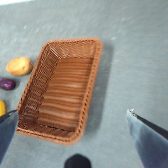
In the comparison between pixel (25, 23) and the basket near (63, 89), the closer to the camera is the basket near (63, 89).
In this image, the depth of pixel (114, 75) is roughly 44.1 centimeters.
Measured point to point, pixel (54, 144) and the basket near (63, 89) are 15.5 centimeters apart.
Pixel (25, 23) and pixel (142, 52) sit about 51.6 centimeters from each other.
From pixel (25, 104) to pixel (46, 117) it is 6.6 centimeters.
